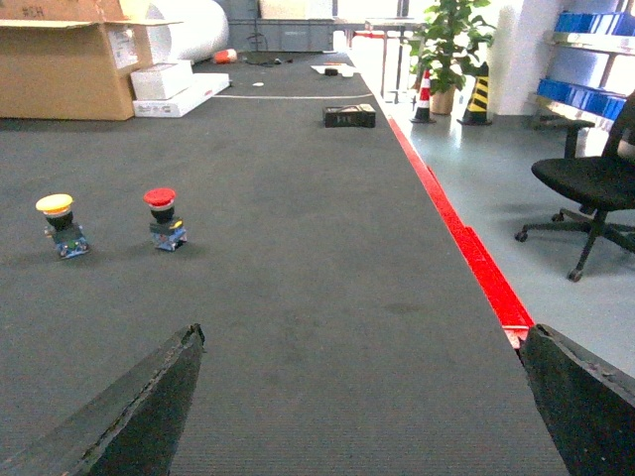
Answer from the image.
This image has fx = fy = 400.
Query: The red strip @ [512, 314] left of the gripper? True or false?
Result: false
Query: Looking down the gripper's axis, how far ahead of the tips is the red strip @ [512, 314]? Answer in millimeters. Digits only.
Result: 274
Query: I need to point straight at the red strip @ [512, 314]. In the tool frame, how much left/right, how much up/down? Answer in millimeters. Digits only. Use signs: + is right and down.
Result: [197, 219]
